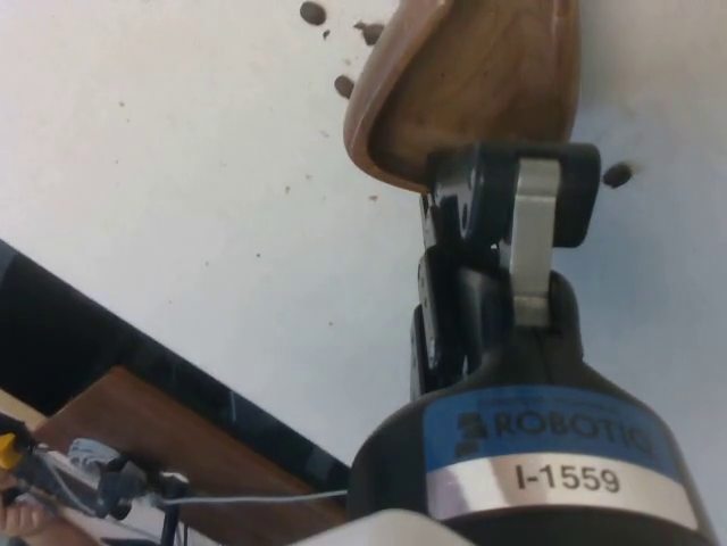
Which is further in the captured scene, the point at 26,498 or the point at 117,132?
the point at 26,498

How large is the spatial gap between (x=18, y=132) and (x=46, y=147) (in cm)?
1.7

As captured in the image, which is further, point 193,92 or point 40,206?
point 40,206

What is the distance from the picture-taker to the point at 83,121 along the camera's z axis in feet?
1.25

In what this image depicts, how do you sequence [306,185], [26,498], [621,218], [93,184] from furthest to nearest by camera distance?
[26,498] > [93,184] > [306,185] > [621,218]

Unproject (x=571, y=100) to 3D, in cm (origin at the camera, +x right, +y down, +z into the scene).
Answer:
(6.8, -6.1, 23.0)

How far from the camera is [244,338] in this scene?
0.51 meters

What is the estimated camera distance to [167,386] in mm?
723

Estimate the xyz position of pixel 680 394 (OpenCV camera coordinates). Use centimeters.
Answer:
(17.4, 6.0, 38.5)

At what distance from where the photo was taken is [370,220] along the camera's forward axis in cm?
36.3

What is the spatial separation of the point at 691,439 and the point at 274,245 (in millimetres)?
273

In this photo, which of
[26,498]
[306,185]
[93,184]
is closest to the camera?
[306,185]

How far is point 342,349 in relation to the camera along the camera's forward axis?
1.550 ft

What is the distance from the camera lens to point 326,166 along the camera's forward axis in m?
0.34

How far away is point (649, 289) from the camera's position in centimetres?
33.4

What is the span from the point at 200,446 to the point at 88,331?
278 mm

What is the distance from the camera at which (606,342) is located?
374 mm

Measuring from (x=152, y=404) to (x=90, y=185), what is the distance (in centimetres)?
38.8

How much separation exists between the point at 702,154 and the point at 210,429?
616 millimetres

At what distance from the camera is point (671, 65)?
0.816 ft

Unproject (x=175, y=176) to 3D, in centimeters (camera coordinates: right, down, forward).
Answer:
(-10.7, -6.1, 39.1)

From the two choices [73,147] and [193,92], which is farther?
[73,147]
